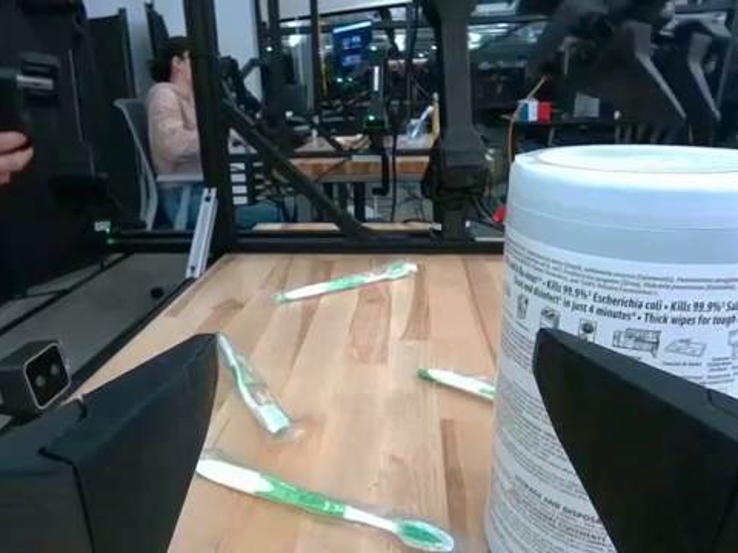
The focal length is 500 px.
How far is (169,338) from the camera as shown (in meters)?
0.527

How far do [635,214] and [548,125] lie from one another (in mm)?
3867

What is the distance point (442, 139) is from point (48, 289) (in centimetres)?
310.6

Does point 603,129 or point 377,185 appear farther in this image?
point 603,129

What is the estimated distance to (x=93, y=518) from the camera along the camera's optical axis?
2.43 inches

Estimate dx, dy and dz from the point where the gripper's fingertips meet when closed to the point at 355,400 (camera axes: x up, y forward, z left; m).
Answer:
(-0.085, 0.309, 0.016)

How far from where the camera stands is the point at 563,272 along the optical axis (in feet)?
0.534

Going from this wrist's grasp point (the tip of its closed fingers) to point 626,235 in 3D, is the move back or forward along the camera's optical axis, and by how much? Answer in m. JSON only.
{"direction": "forward", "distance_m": 0.040}

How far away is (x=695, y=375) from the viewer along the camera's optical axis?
157 millimetres

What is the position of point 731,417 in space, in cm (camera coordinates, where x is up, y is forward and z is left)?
(-2.0, 7.2, -5.0)

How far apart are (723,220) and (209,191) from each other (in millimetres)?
722

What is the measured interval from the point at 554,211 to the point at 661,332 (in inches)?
1.90

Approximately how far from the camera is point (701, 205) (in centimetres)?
14.1

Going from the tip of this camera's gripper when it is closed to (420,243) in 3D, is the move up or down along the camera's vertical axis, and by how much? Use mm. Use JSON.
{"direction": "up", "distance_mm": 70}

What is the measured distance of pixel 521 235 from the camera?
174 millimetres

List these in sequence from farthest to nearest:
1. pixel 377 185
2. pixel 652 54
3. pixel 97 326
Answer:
pixel 97 326 > pixel 377 185 > pixel 652 54

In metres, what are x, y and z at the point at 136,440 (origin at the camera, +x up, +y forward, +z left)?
(-0.024, 0.071, 0.034)

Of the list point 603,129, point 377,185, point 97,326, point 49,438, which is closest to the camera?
point 49,438

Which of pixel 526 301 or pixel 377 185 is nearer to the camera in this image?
pixel 526 301

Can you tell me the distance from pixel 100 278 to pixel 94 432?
3571 millimetres

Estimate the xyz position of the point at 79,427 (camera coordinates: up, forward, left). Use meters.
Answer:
(-0.020, 0.064, 0.039)

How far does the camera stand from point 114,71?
3.406 m

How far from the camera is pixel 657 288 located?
0.495 ft

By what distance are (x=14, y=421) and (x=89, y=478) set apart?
0.414m

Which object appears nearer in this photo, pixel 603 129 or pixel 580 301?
pixel 580 301

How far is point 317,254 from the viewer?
789 millimetres

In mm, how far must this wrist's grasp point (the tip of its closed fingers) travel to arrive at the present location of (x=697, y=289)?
99
